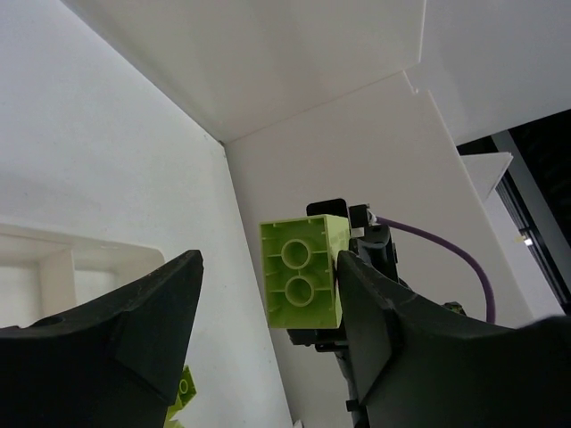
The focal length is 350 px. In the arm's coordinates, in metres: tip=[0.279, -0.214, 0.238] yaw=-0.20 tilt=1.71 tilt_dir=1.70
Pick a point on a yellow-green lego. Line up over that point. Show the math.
Yellow-green lego: pixel (300, 247)
Going straight down, the gripper lands at: (273, 256)
Error right in the image: about 0.005 m
Error up in the image: about 0.006 m
Image right, in the arm's axes = (cos(yaw), sin(yaw)) = (cos(-0.20), sin(-0.20)) = (0.980, -0.199)
Image up, in the arm's axes = (-sin(yaw), cos(yaw)) = (0.199, 0.980)
Move = error right * image right + error up * image up = 0.005 * (0.980, -0.199) + 0.006 * (0.199, 0.980) = (0.006, 0.005) m
Goal = tip + move = (0.279, -0.214) + (0.006, 0.005) = (0.285, -0.209) m
Length of the move = sqrt(0.006^2 + 0.005^2) = 0.008 m
Lined up before the move (within 0.02 m)? 0.008 < 0.02, so yes
